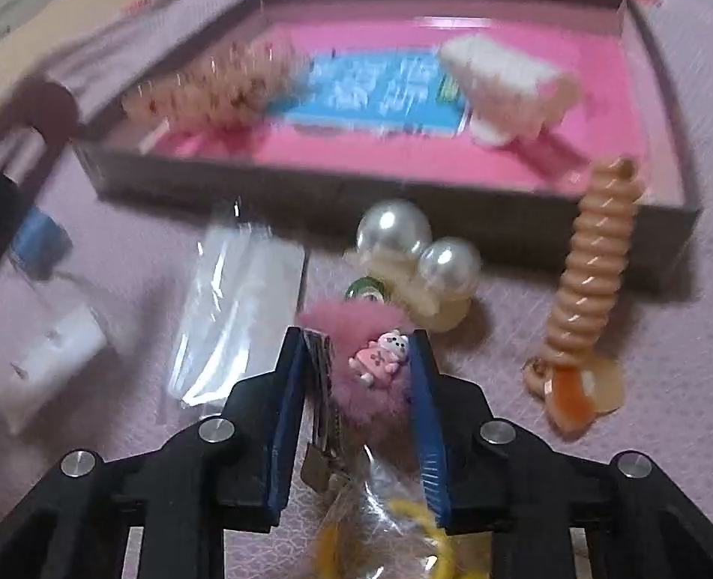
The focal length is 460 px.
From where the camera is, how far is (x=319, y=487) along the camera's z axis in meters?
0.13

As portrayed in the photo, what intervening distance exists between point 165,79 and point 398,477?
0.938 ft

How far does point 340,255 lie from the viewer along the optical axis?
0.18 meters

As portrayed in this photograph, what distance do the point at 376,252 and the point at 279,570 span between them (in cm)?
10.8

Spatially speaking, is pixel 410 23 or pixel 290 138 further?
pixel 410 23

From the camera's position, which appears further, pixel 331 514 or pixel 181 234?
pixel 181 234

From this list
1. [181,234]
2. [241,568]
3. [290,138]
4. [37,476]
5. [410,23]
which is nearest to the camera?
[241,568]

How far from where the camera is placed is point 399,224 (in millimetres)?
148

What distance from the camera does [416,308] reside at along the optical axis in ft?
0.47

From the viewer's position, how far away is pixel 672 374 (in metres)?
0.13

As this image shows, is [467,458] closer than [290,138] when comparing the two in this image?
Yes

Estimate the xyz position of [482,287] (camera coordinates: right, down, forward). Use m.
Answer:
(0.046, 0.000, 0.164)

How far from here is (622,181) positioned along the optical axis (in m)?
0.11

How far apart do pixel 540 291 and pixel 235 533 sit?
0.13 m

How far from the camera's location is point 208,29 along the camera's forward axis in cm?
29.9

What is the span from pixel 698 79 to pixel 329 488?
298mm

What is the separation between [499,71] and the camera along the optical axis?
7.06 inches

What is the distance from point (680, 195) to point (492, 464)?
0.410 feet

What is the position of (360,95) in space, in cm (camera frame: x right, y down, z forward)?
(0.3, -11.2, 24.9)

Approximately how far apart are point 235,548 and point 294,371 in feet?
0.24

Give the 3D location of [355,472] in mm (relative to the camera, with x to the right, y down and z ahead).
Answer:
(0, 56, 132)

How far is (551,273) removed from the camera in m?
0.16

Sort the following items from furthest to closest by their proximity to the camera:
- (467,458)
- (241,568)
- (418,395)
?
(241,568) → (418,395) → (467,458)
